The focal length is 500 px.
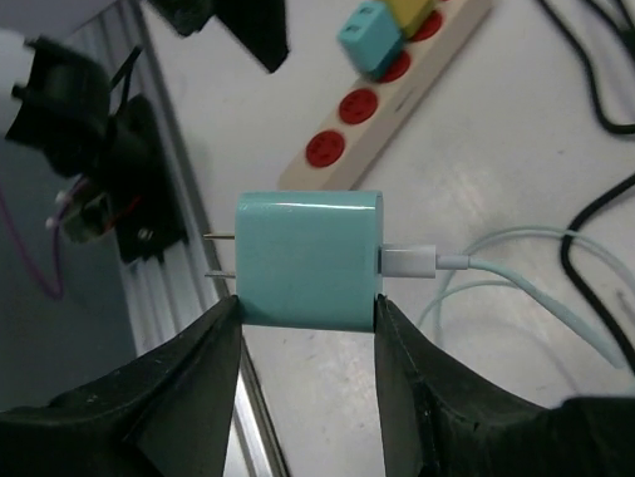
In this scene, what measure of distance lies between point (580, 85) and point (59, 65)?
0.409 metres

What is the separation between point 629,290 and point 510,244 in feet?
0.262

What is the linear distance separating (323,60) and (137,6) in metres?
0.315

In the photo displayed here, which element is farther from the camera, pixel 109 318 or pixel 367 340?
pixel 109 318

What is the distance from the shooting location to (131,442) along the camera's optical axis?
2.64 inches

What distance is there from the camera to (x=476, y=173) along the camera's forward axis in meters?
0.381

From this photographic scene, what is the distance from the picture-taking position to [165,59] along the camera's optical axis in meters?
0.586

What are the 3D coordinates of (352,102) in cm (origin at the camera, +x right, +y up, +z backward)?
(2.9, 11.3, -41.3)

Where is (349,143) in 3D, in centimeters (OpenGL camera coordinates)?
(2.6, 7.6, -39.7)

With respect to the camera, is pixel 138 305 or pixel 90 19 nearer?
pixel 138 305

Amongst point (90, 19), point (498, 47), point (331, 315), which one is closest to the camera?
point (331, 315)

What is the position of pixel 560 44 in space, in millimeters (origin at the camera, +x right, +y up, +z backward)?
(196, 157, -395)

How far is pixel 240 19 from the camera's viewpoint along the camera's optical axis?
22.2cm

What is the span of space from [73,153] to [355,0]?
1.017 feet

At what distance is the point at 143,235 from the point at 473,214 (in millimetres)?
302

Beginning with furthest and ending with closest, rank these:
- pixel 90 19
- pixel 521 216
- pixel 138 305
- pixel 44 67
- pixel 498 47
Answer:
1. pixel 90 19
2. pixel 138 305
3. pixel 498 47
4. pixel 44 67
5. pixel 521 216

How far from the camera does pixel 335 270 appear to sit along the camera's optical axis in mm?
140

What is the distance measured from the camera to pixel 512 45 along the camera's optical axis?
411 millimetres

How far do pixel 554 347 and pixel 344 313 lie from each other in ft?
0.765

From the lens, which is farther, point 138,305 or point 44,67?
point 138,305

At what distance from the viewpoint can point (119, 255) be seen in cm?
48.8

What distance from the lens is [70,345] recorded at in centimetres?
47.0

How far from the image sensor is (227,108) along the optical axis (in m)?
0.513
